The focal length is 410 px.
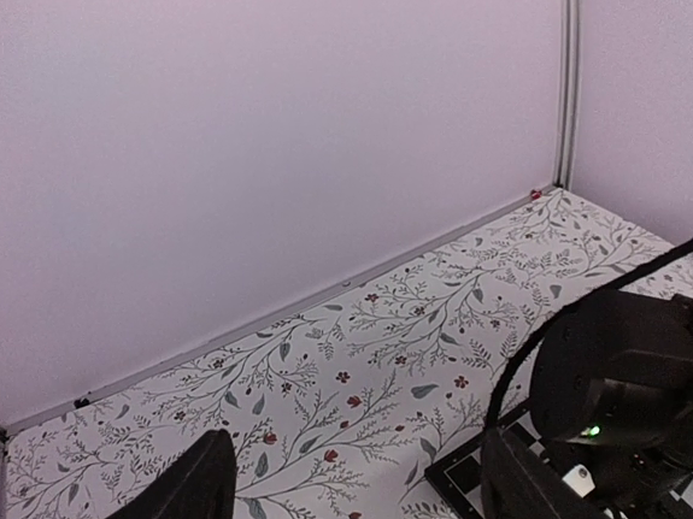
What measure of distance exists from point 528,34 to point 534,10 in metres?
0.05

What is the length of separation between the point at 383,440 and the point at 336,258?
11.76 inches

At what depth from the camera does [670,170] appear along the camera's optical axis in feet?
1.89

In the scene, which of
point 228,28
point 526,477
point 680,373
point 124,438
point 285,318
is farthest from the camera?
point 285,318

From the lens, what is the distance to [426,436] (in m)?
0.41

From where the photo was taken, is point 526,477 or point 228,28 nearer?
point 526,477

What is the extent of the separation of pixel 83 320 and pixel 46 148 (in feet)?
0.76

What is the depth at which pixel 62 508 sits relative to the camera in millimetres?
352

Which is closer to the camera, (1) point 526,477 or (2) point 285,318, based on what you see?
(1) point 526,477

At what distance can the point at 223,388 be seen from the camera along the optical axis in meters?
0.50

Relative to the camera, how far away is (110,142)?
39.5 cm

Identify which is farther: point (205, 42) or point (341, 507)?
point (205, 42)

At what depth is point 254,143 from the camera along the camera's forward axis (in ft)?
1.58

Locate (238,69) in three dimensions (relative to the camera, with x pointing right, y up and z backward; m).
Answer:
(-0.126, 0.218, -0.427)

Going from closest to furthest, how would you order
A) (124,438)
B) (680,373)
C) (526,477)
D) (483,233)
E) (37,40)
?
(526,477) → (680,373) → (37,40) → (124,438) → (483,233)

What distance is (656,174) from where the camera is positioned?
1.999 ft

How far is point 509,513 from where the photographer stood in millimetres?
75

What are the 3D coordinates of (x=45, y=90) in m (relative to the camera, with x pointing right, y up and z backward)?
(-0.322, 0.175, -0.330)

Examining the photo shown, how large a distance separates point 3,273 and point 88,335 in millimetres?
146

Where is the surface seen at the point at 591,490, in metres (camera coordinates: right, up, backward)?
(0.146, -0.141, -0.191)

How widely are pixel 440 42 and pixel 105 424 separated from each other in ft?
2.34

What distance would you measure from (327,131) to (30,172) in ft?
1.23

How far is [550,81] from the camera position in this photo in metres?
0.68
